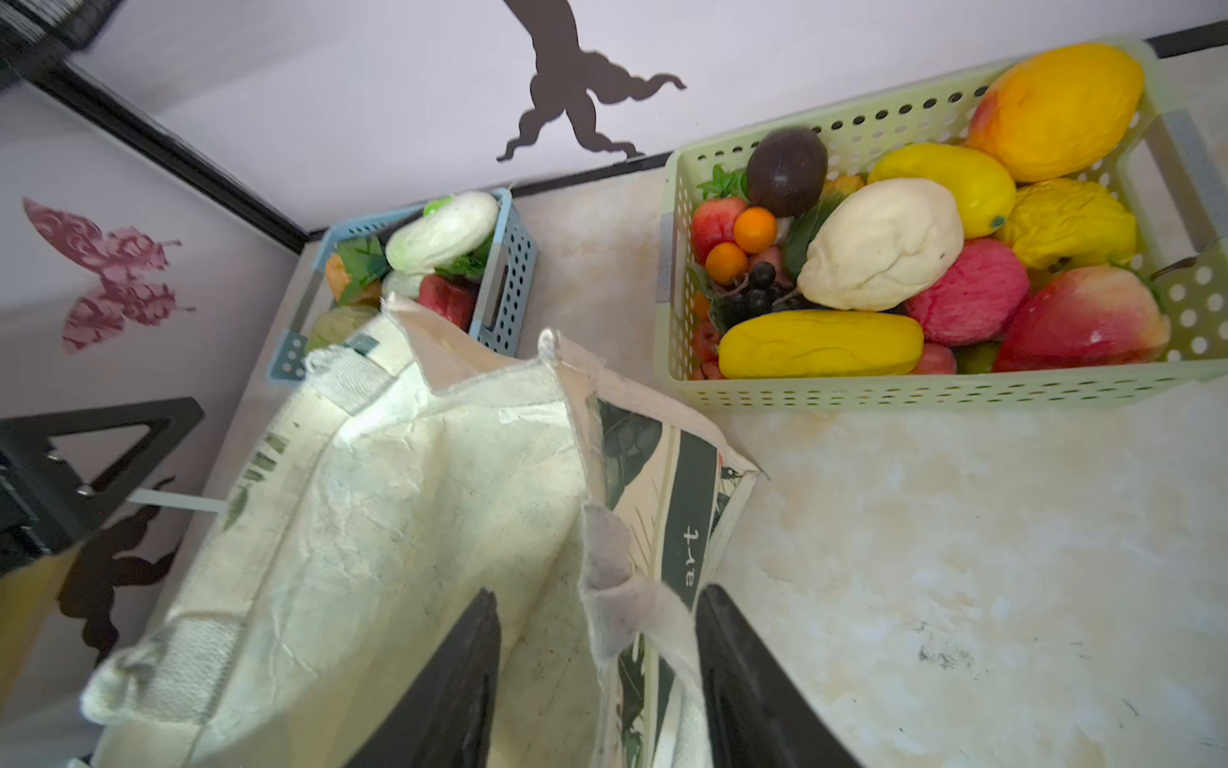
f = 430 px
From this view, does the long yellow fruit at column 808, row 342 appear narrower than 3 centimetres?
no
Take the green basket at column 872, row 126 as the reference point: in the frame, is the long yellow fruit at column 808, row 342 up or down from it?
down
Keeping the camera still, which direction would the green basket at column 872, row 126 have to move to be centred left-to-right in the image? Answer left or right.
left
So if the long yellow fruit at column 808, row 342 were to go to where the food at column 889, row 241 is, what's that move in the camera's left/right, up/down and forward/back?
right by 3.3 centimetres, then up by 5.2 centimetres, then back by 2.7 centimetres
